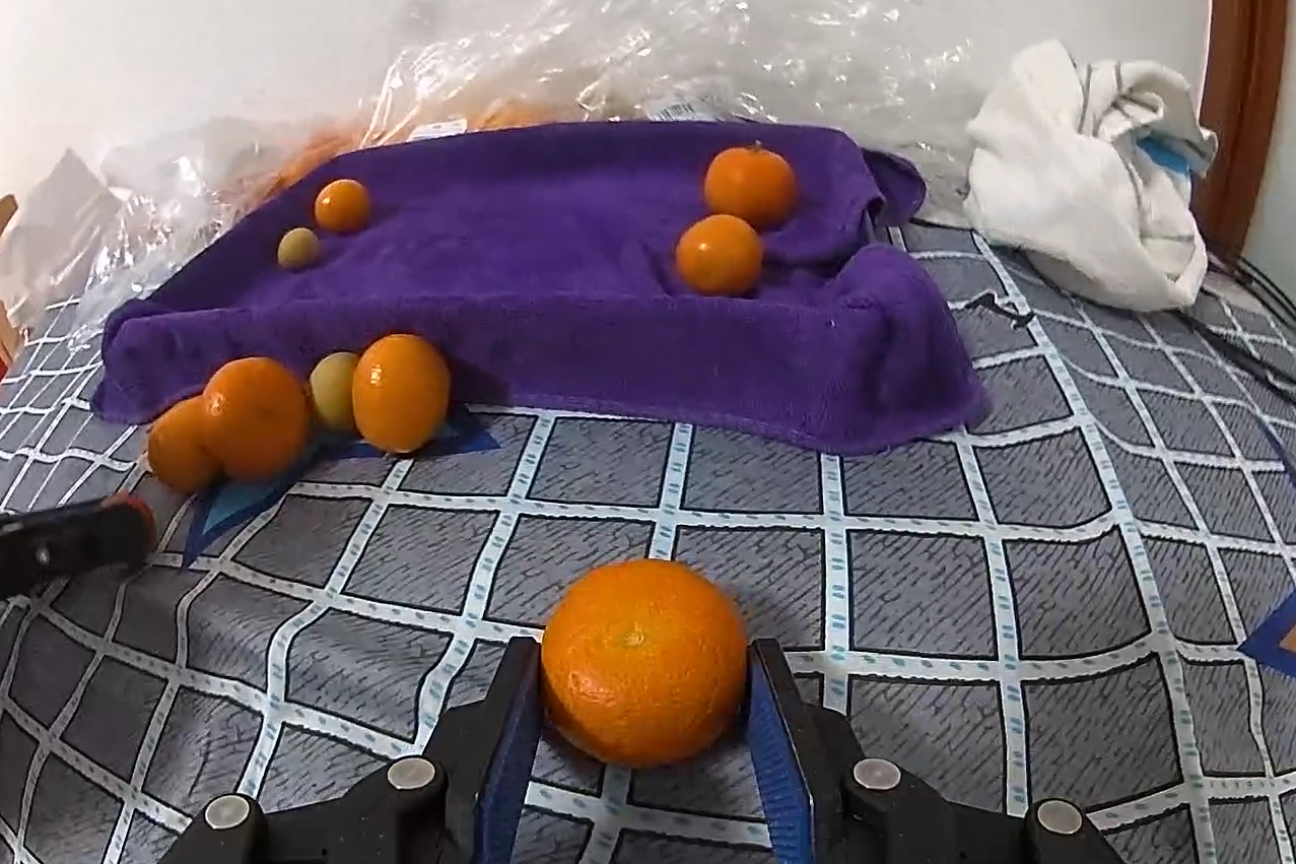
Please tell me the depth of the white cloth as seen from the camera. The z-distance from the camera to the white cloth is 7.5 inches.
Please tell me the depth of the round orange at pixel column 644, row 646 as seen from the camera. The z-distance from the camera to the round orange at pixel column 644, row 646 is 4.0 inches.
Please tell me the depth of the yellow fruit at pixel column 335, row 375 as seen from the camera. The z-distance from the camera to the yellow fruit at pixel column 335, row 375 is 7.3 inches.
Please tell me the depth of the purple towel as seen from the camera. The z-distance from the camera to the purple towel is 10.5 inches.
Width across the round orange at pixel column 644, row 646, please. The width of the round orange at pixel column 644, row 646 is 1.4 inches.
